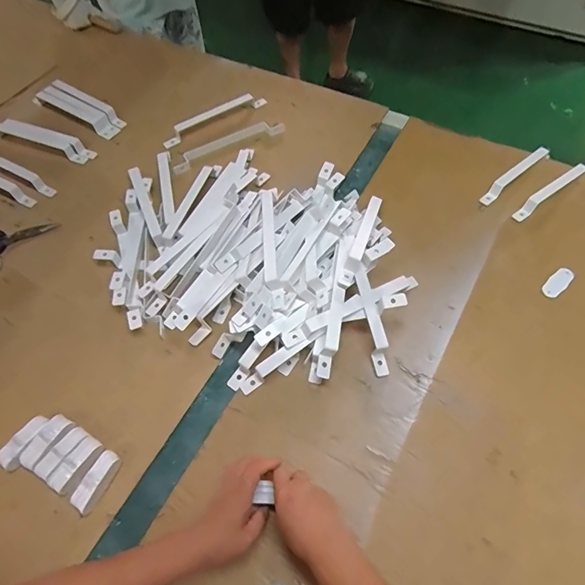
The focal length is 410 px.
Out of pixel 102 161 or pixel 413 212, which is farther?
pixel 102 161

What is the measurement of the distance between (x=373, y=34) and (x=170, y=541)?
7.693 ft

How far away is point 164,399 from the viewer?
639 mm

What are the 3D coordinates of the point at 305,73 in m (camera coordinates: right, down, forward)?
(0.076, -1.274, 2.387)

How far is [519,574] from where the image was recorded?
0.51 m

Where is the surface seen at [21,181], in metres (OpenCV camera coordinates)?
(-0.576, -0.236, 0.871)

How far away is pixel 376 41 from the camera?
7.045 feet

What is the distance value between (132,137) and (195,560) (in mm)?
899

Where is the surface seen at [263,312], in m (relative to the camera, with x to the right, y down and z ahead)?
(-0.043, 0.030, 0.621)

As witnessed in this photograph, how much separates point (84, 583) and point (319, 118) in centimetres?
94.2

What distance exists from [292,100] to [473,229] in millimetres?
526

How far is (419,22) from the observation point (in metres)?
2.12

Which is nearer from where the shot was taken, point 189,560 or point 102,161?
point 189,560

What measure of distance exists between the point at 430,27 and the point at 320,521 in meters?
2.49

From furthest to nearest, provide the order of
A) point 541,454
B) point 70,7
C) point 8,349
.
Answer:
point 70,7 > point 8,349 > point 541,454

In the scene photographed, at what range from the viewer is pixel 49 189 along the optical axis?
880mm

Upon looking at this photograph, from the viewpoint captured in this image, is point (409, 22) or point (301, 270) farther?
point (409, 22)

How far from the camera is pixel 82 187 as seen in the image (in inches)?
37.31

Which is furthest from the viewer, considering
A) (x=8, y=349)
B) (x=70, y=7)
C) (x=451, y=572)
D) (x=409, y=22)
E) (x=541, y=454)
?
(x=409, y=22)

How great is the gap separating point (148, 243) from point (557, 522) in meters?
0.77

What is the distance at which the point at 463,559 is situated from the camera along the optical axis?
20.69 inches

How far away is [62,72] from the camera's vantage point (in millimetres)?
1119

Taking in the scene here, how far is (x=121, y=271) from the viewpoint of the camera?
739 mm
